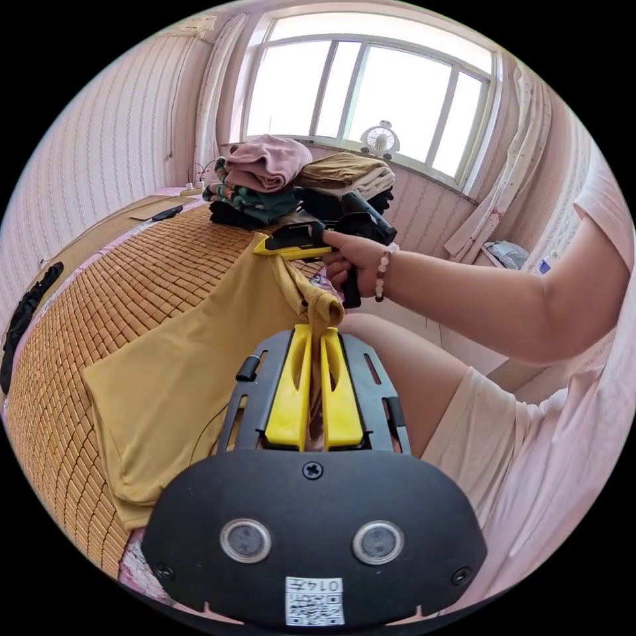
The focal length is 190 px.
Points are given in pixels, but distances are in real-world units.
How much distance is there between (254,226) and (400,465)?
0.76 metres

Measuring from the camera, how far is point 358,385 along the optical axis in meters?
0.08

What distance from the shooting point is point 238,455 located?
4.7cm

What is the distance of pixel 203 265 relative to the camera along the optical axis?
17.38 inches

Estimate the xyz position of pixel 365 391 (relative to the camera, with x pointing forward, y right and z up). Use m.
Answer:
(0.078, 0.020, -0.029)

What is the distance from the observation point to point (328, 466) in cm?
4.7

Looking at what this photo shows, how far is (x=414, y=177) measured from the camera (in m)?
1.02

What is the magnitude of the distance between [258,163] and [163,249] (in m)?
0.43

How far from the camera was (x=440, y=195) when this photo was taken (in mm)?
1021

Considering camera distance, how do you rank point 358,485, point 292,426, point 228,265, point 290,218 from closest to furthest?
point 358,485 → point 292,426 → point 228,265 → point 290,218

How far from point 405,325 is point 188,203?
162.0 centimetres

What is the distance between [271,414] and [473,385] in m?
0.27

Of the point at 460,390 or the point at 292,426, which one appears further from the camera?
the point at 460,390

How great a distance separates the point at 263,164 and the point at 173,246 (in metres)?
0.41

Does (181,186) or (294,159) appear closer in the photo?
(294,159)

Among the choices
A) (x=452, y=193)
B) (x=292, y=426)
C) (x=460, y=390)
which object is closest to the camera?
(x=292, y=426)

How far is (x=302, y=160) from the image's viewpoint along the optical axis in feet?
1.75

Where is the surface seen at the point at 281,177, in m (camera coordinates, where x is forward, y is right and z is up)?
(0.471, -0.123, 0.460)

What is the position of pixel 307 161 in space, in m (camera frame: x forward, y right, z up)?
(0.560, -0.049, 0.631)

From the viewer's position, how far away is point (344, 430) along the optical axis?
63 mm

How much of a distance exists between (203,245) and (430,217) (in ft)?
4.93

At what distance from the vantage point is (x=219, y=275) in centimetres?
42.4

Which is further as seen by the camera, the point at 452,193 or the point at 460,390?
the point at 452,193
